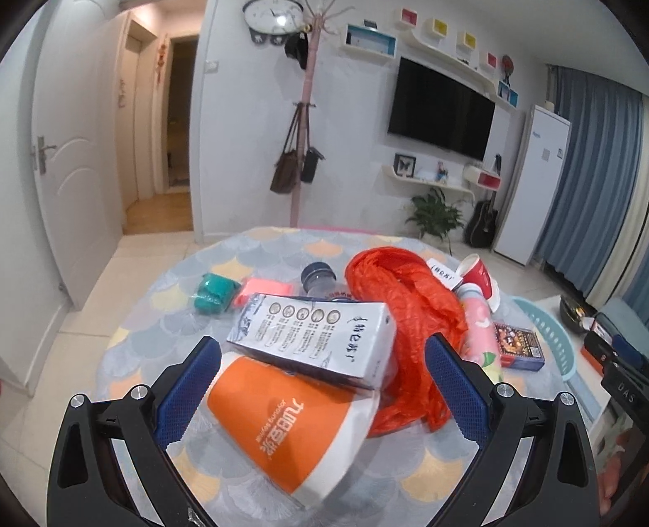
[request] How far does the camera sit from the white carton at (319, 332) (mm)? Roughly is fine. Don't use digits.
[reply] One hundred seventy-one millimetres
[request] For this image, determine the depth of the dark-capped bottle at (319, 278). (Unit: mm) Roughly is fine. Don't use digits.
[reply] Two hundred seventy-five millimetres
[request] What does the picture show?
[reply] It shows a robotic gripper in front of a table of assorted household items in a home with white walls and blue curtains.
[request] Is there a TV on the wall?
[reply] Yes, a black TV is mounted on the wall.
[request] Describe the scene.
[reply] A gripper with blue textured pads reaches toward a cluttered table with a patterned cover, holding a white box, an orange and white cup on its side, a crumpled red-orange plastic bag and other small items. Behind it is a room with a wall-mounted TV, small shelves, a coat stand with bags and a tall white cabinet or fridge beside blue curtains. An open white door on the left leads to a hallway.
